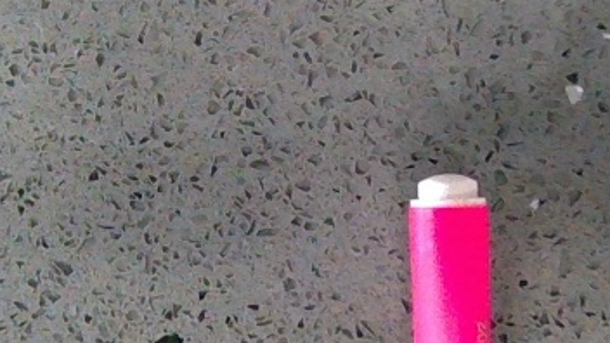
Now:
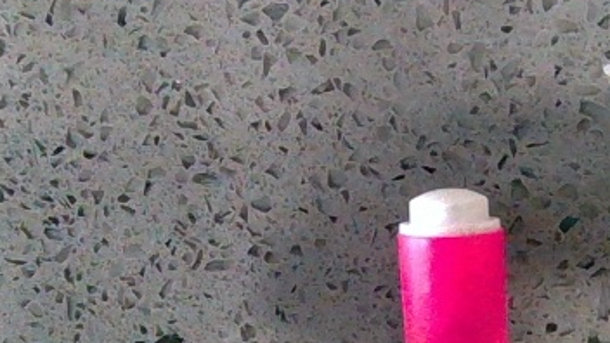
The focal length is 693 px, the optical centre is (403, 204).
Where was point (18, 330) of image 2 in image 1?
[105, 281]
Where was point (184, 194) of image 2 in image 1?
[242, 176]
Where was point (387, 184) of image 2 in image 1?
[400, 171]
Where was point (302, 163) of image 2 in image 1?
[336, 154]
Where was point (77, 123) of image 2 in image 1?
[159, 120]
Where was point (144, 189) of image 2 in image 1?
[211, 172]
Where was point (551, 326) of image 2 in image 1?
[523, 282]
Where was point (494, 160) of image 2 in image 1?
[482, 155]
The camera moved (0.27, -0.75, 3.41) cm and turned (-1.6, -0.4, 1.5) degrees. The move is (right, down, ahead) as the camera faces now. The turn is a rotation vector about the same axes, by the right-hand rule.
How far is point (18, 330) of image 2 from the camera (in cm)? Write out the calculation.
In image 1: (105, 281)
Lens distortion: small
Without the rotation = (105, 281) rotated by (1.6, 0.4, -1.5) degrees = (113, 269)
Shift in x = 113 - 18 = 95 px
Pixels from centre = 113 - 403 = -290 px
Depth = (focal length * move right - pixels from centre * move ahead) / shift = (693 * 0.27 - (-290) * 3.41) / 95 = (187.11 - (-988.9)) / 95 = 1176.01 / 95 = 12.4 cm
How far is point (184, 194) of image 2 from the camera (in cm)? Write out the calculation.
In image 1: (242, 176)
Lens distortion: small
Without the rotation = (242, 176) rotated by (1.6, 0.4, -1.5) degrees = (246, 161)
Shift in x = 246 - 184 = 62 px
Pixels from centre = 246 - 403 = -157 px
Depth = (focal length * move right - pixels from centre * move ahead) / shift = (693 * 0.27 - (-157) * 3.41) / 62 = (187.11 - (-535.37)) / 62 = 722.48 / 62 = 11.7 cm
